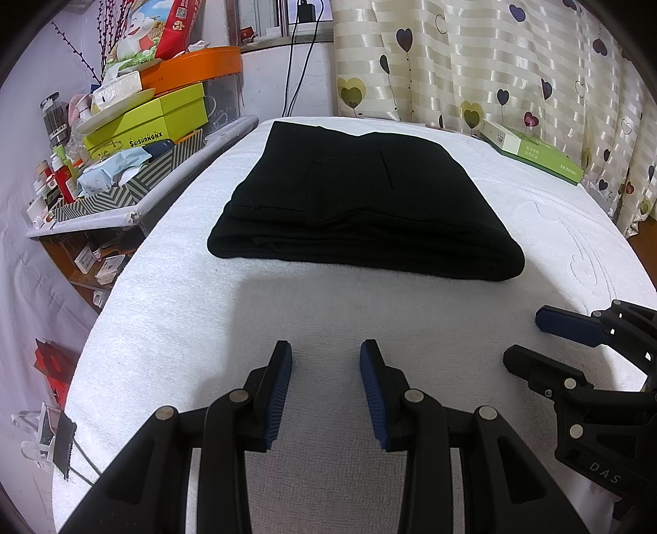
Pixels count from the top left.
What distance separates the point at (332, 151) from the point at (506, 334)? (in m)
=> 0.209 m
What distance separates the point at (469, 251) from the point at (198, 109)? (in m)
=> 0.531 m
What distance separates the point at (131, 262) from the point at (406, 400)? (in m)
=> 0.227 m
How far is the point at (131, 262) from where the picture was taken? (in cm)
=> 17.4 cm
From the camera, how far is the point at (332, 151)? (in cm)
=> 21.6 cm
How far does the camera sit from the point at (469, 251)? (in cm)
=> 14.1 cm
